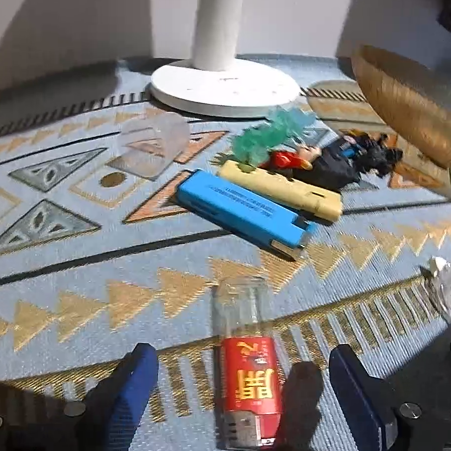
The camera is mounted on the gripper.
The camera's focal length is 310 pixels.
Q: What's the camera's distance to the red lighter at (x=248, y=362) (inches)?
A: 4.6
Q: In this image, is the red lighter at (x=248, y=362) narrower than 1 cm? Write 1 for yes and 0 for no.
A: 0
